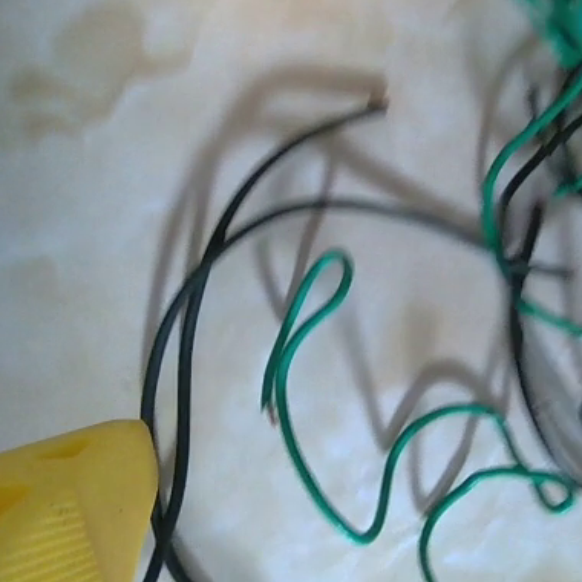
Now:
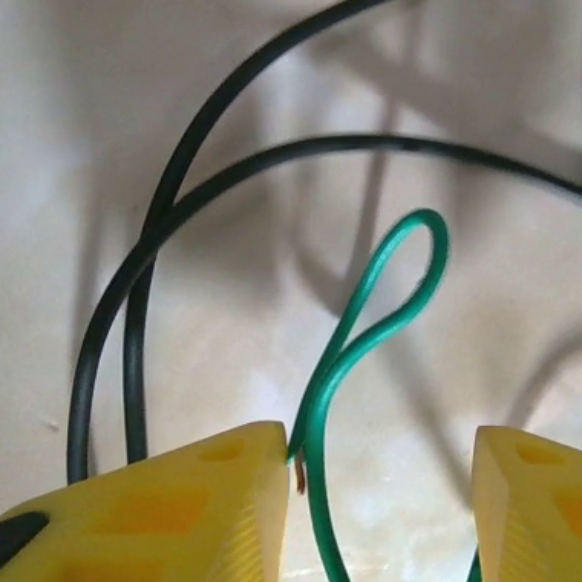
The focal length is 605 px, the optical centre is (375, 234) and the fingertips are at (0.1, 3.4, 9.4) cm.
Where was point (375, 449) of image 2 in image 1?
[339, 407]
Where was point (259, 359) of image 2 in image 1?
[266, 342]
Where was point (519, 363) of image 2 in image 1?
[432, 351]
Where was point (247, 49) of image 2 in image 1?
[268, 146]
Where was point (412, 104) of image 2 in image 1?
[372, 184]
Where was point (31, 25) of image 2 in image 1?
[134, 123]
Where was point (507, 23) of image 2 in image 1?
[429, 137]
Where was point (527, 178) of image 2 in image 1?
[442, 232]
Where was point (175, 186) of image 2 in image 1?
[223, 229]
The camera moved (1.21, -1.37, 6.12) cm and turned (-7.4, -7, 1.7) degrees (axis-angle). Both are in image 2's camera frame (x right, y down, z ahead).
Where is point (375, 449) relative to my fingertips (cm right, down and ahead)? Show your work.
In image 1: (339, 407)
Lens distortion: small
With the camera's turn undone = (339, 407) rotated by (7.4, 7, -1.7) degrees = (417, 325)
Shift in y = 325 - 449 = -124 px
Pixels from centre = 325 - 234 = 91 px
Depth = (focal length * move down - pixels from centre * move ahead) / shift = (605 * (-1.37) - 91 * 6.12) / (-124) = (-828.85 - 556.92) / (-124) = -1385.77 / (-124) = 11.2 cm
Right of the camera = (x - centre x) * depth / focal length = (375 - 375) * 11.2 / 605 = 0.0 cm
Down from the camera = (y - centre y) * depth / focal length = (449 - 234) * 11.2 / 605 = 4.0 cm
Offset = (right, down, depth) - fingertips = (0.0, 4.0, 11.2) - (0.1, 3.4, 9.4) = (-0.1, 0.6, 1.8) cm
Is that point where the fingertips would close? maybe
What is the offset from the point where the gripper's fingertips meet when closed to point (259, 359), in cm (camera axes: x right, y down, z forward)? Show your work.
In image 1: (266, 342)
Lens distortion: small
With the camera's turn undone = (266, 342) rotated by (7.4, 7, -1.7) degrees = (344, 264)
Shift in y = 264 - 359 = -95 px
Pixels from centre = 264 - 234 = 30 px
Depth = (focal length * move down - pixels from centre * move ahead) / shift = (605 * (-1.37) - 30 * 6.12) / (-95) = (-828.85 - 183.6) / (-95) = -1012.45 / (-95) = 10.7 cm
Right of the camera = (x - centre x) * depth / focal length = (259 - 375) * 10.7 / 605 = -2.1 cm
Down from the camera = (y - centre y) * depth / focal length = (359 - 234) * 10.7 / 605 = 2.2 cm
Offset = (right, down, depth) - fingertips = (-2.1, 2.2, 10.7) - (0.1, 3.4, 9.4) = (-2.2, -1.2, 1.3) cm
Is that point where the fingertips would close? no
